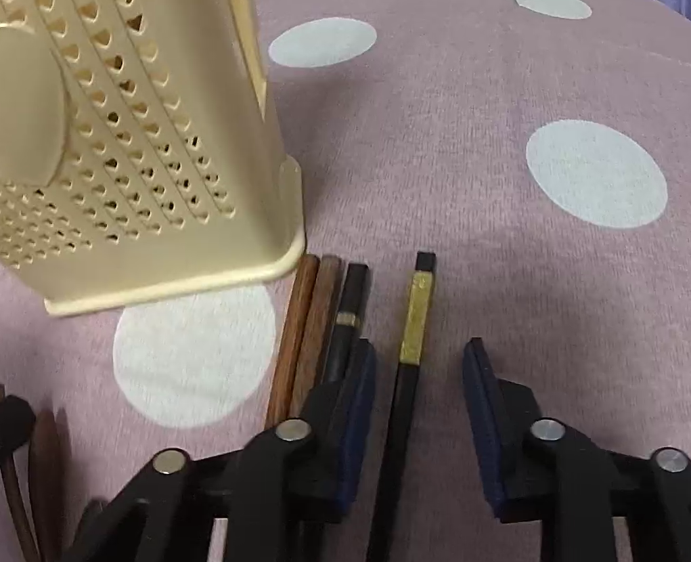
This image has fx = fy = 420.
What's the z-distance of the black gold-banded chopstick at column 414, row 325 from the camera? Roughly is fine.
Roughly 13 centimetres.
The black gold-banded chopstick at column 414, row 325 from point column 669, row 202, distance? Roughly is fine.
Roughly 13 centimetres.
What is the direct line distance between point column 645, row 300 and point column 259, row 284? Roughly is fine.
Roughly 14 centimetres.
the depth at point column 423, row 267? Roughly is fine.
Roughly 14 centimetres.
is point column 669, row 202 further away than 10 centimetres from cam
Return a boolean.
True
